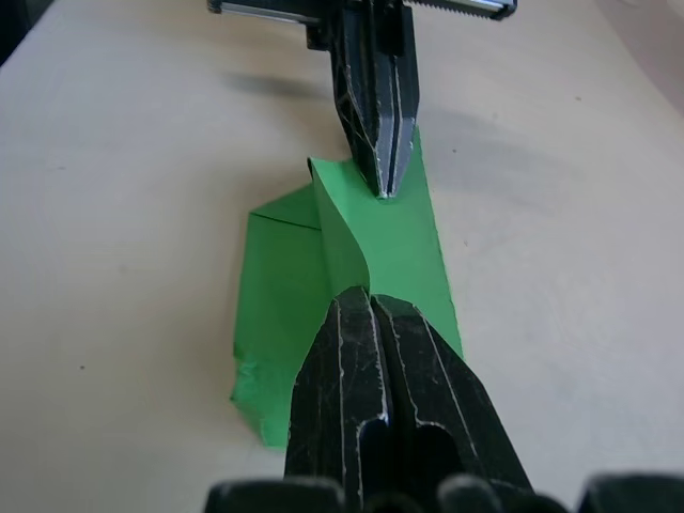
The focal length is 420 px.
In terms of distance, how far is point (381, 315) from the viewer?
0.256ft

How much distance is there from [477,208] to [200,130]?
4.47 inches

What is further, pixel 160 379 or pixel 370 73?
pixel 370 73

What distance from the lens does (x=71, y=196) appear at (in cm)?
12.7

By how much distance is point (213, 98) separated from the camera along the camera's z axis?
171 millimetres

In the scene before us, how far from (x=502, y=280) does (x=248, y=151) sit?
107 millimetres

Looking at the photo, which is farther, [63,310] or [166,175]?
[166,175]

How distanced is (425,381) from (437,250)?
0.094 metres

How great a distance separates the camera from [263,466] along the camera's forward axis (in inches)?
4.06

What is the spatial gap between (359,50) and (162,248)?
92mm

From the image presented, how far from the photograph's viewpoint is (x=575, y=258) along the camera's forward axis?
171 mm

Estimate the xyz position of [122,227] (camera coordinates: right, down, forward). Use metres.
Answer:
(-0.067, -0.008, 0.127)

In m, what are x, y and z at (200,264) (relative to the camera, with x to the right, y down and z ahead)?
(-0.044, 0.004, 0.128)

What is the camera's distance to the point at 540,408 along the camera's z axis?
126mm

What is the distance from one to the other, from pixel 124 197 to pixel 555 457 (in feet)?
0.499

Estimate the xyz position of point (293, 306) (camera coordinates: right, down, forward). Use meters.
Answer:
(-0.016, 0.018, 0.139)

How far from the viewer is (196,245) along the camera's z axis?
0.131m

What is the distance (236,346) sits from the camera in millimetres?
118

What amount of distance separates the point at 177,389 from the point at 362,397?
66 mm

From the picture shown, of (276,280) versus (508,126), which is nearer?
(276,280)

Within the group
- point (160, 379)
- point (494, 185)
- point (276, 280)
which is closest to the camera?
point (160, 379)

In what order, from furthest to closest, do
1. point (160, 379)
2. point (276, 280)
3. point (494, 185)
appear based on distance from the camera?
point (494, 185)
point (276, 280)
point (160, 379)

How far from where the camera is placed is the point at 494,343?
13.5cm
